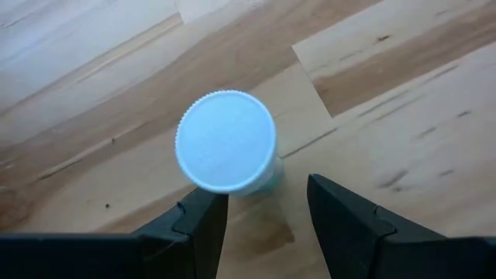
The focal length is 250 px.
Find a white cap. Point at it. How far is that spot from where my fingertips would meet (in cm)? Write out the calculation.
Where the fingertips would meet: at (273, 185), depth: about 11.0 cm
White cap: at (226, 129), depth: about 6.6 cm
Ahead = object depth - fingertip depth = 6.6 - 11.0 = -4.4 cm
Right of the fingertips: about -1.6 cm
Down from the fingertips: about -2.2 cm
Total distance = sqrt(ahead^2 + right^2 + down^2) = sqrt((-4.4)^2 + (-1.6)^2 + (-2.2)^2) = 5.2 cm
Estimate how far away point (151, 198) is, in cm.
13.0
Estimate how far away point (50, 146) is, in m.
0.149
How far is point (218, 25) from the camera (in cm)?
14.4
